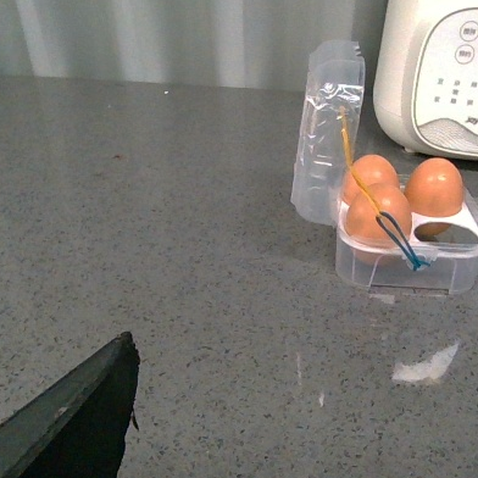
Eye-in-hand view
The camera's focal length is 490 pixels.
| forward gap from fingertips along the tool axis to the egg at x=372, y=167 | 24.1 cm |
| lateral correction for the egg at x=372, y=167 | right |
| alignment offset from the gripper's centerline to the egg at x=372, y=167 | right by 4.7 cm, down by 5.0 cm |
